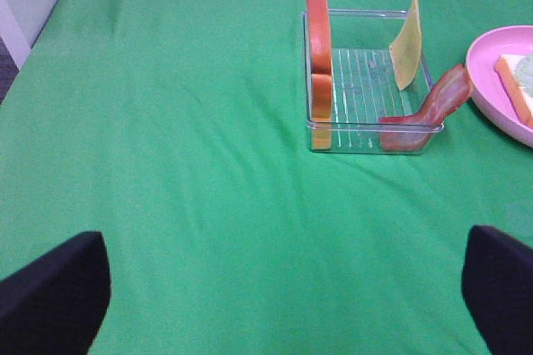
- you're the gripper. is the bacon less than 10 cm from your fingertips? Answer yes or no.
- no
